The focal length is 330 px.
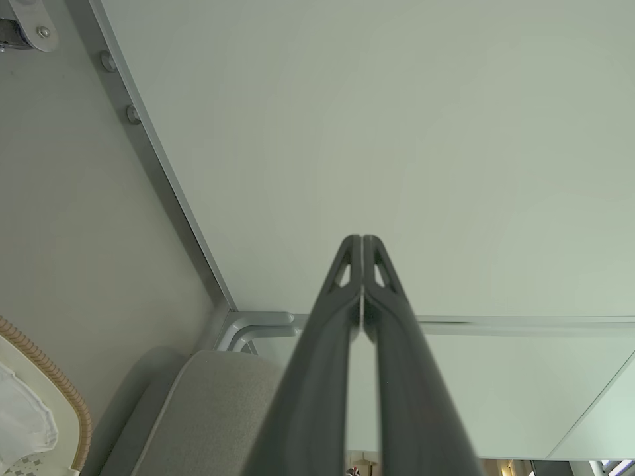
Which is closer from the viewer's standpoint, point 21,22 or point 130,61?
point 21,22

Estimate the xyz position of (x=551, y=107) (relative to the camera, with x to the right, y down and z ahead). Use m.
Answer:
(0.366, -0.205, 0.458)

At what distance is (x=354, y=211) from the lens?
65.5 centimetres

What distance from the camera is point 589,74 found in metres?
0.419

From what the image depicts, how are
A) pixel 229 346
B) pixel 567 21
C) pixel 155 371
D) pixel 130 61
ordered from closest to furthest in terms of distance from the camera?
pixel 567 21 < pixel 130 61 < pixel 155 371 < pixel 229 346

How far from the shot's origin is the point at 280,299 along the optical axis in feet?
2.848

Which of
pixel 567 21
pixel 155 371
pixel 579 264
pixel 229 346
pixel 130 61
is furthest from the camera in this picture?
pixel 229 346

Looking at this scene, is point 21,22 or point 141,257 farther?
point 141,257

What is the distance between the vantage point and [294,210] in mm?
678

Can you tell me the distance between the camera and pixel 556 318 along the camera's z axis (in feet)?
2.461

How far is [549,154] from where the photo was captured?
0.504 meters

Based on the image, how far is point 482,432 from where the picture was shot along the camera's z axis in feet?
3.813

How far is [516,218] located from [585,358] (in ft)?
1.878

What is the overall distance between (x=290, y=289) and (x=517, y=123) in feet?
2.002

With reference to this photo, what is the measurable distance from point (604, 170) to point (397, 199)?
36.6 centimetres

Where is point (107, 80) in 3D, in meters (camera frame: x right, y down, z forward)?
(-0.381, -0.286, 0.607)

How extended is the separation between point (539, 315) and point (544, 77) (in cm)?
58.2

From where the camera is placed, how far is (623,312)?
2.303 feet

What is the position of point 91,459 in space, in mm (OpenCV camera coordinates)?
(-380, 374, 574)

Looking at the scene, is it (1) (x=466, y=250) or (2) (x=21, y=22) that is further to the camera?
(1) (x=466, y=250)

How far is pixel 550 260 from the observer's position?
64.0 cm

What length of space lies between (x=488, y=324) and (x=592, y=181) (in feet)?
1.425

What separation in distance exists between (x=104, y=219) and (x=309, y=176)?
14.70 inches
